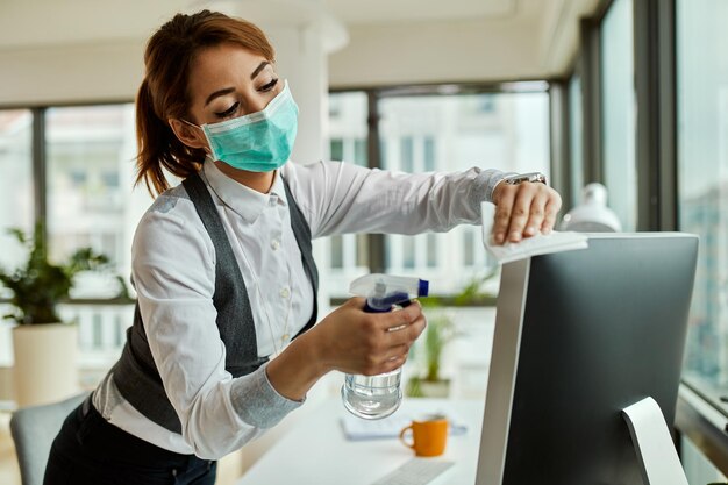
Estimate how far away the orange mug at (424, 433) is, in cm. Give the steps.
Edge pixels: (398, 436), (448, 436)
Actual size ≈ 10.8 cm
Size in the image = 448 − 398 = 50 px
Focal length ≈ 730 px
Distance = focal length × actual size / size in the image = 730 × 10.8 / 50 = 157.7 cm
